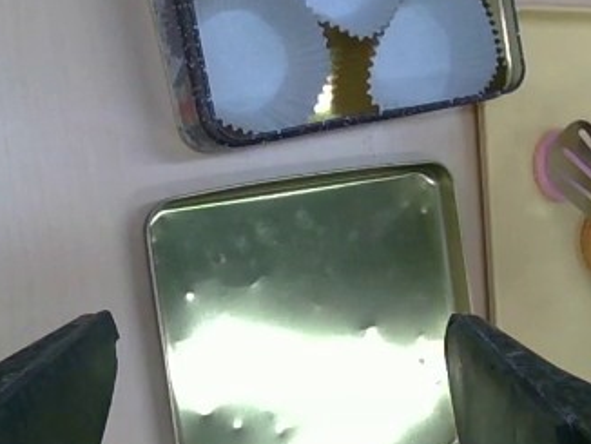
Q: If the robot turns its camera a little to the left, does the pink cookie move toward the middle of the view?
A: no
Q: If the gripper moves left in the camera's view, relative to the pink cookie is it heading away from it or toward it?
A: away from it
